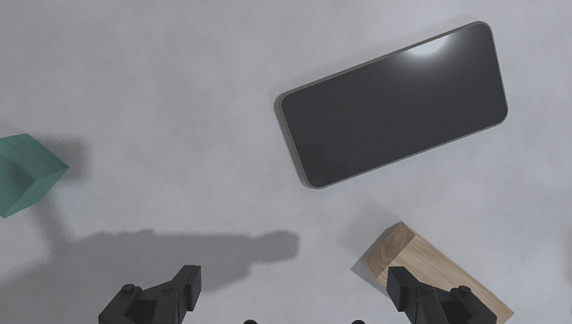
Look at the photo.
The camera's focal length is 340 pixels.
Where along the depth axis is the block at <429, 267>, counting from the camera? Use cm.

The block at <429, 267> sits about 23.9 cm away.

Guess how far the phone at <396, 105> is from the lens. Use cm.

It's 23.1 cm away.

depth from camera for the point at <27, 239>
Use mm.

Its depth is about 249 mm.

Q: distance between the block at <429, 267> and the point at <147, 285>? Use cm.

I get 21.1 cm.

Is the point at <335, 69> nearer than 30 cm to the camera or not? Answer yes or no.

Yes

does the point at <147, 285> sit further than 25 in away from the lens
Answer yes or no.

No

